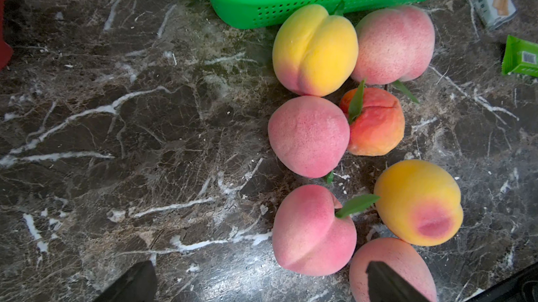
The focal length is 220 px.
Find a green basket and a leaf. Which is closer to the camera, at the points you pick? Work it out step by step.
Green basket: pixel (252, 3), depth ≈ 16.5 cm
Leaf: pixel (398, 85), depth ≈ 23.4 cm
Depths: 16.5 < 23.4
Closer to the camera: green basket
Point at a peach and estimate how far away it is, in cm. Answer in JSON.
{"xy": [418, 205], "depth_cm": 20.6}
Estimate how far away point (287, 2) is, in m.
0.174
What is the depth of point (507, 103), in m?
0.322
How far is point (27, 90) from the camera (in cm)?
21.7
